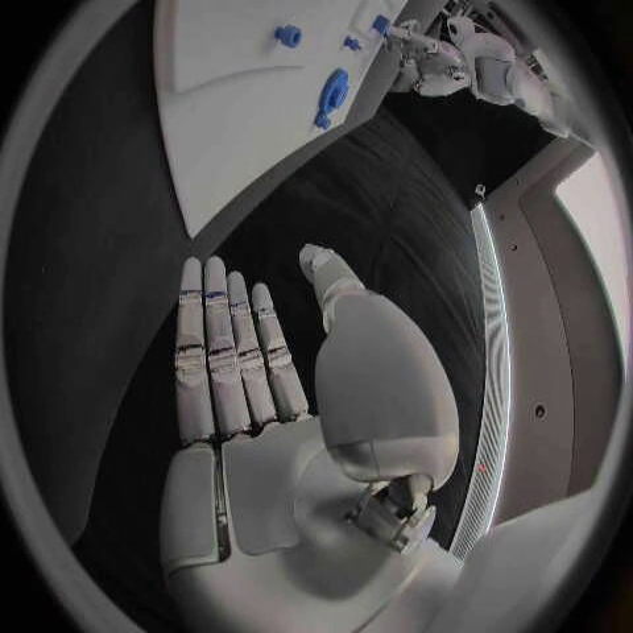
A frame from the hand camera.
> Quick one: point column 434, row 314 nearer the lens than point column 445, row 241? Answer in JSON.
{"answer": true}
> Give me the range from the camera to point column 166, row 193. Answer in centimetres. Answer in JSON.
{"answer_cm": 9.6}
> Give me the depth of point column 375, row 150. Answer in centimetres. Answer in JSON.
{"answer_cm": 113.2}
> What distance separates point column 406, row 189 from the camera? Answer in centimetres. Answer in JSON.
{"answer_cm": 114.5}
> Point column 400, row 160 is how far from point column 375, row 150? Answer in centimetres. Answer in JSON.
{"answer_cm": 33.7}
> Is point column 400, row 160 located more distant from the camera compared to point column 154, row 282? Answer in JSON.
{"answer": true}
> How much distance lies between point column 406, row 189 and point column 166, row 193, point to point? Answer in centimetres. Answer in JSON.
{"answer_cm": 153.5}
